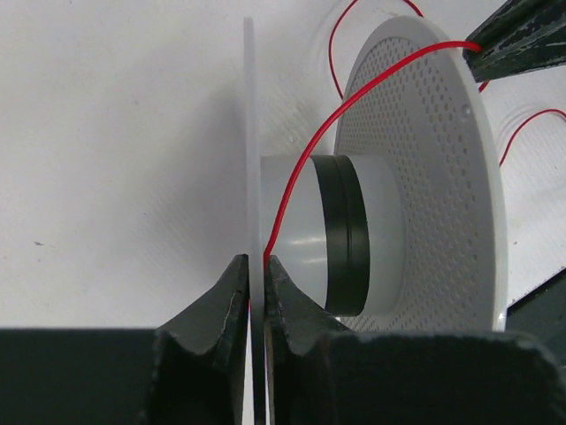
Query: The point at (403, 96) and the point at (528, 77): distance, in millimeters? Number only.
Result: 195
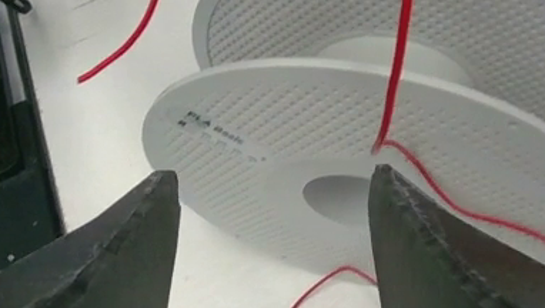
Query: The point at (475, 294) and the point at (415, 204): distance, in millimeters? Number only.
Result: 39
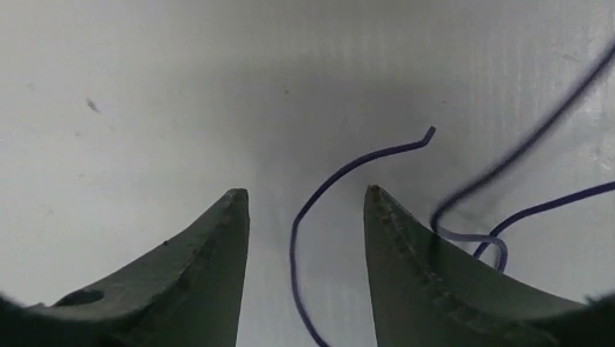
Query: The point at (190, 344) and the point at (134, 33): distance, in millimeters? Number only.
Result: 128
